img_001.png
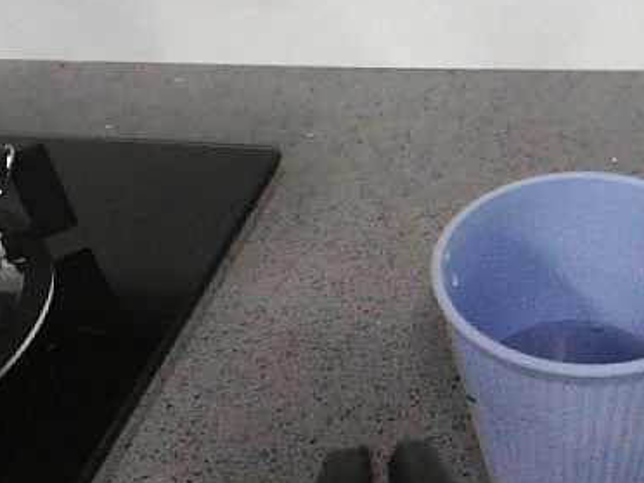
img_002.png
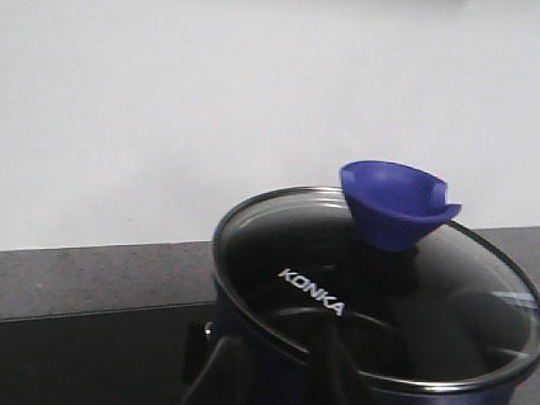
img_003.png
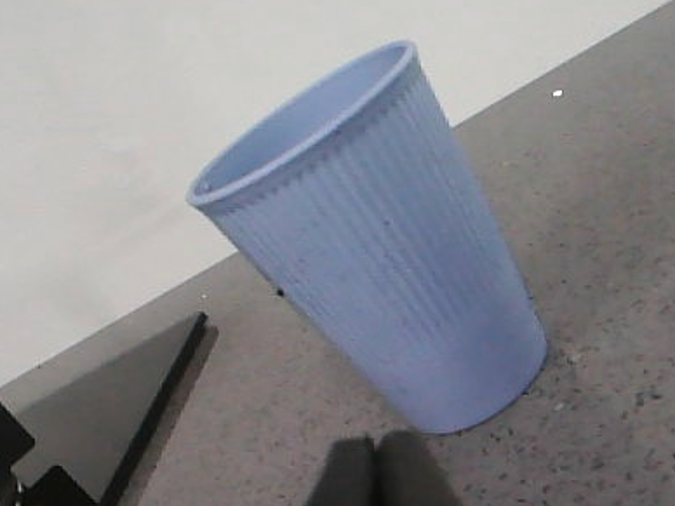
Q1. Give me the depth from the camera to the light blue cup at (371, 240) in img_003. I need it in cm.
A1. about 23.0 cm

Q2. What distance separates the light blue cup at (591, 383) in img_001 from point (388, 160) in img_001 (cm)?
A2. about 28.1 cm

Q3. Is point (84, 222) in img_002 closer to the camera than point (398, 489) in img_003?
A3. no

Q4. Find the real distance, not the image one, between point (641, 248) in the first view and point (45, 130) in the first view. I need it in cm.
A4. about 40.5 cm

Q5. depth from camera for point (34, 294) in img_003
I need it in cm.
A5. about 64.8 cm

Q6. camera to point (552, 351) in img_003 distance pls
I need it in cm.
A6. about 27.2 cm

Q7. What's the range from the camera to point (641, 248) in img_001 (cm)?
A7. about 24.8 cm

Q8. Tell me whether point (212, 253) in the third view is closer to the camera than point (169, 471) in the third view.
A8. no

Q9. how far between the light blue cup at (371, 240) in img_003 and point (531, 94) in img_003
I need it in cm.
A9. about 29.9 cm

